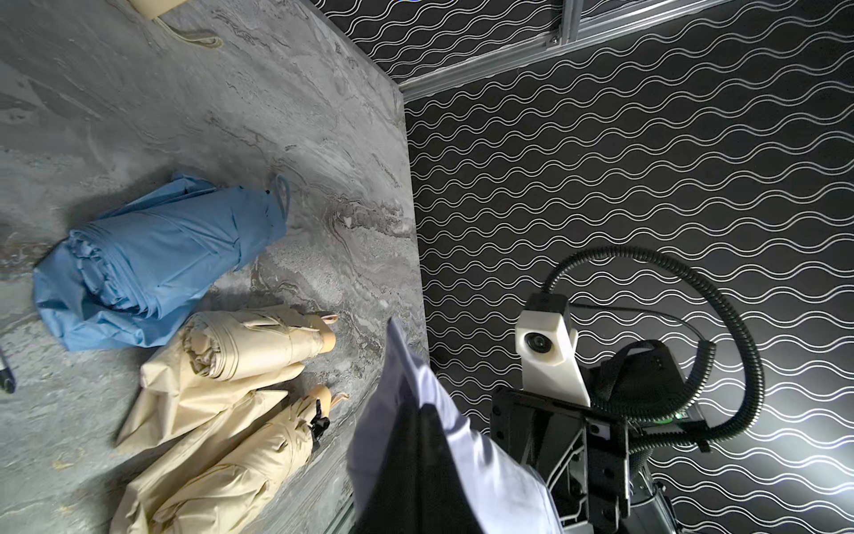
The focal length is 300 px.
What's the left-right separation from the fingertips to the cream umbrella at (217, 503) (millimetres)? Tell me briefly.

I'd say 160 millimetres left.

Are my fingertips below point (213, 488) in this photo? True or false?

False.

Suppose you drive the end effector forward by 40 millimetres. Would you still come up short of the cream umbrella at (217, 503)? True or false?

true

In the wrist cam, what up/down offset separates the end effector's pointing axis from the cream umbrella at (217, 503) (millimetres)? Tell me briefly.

Roughly 184 millimetres down.

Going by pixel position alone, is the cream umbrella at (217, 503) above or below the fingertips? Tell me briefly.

In the picture, the cream umbrella at (217, 503) is below the fingertips.

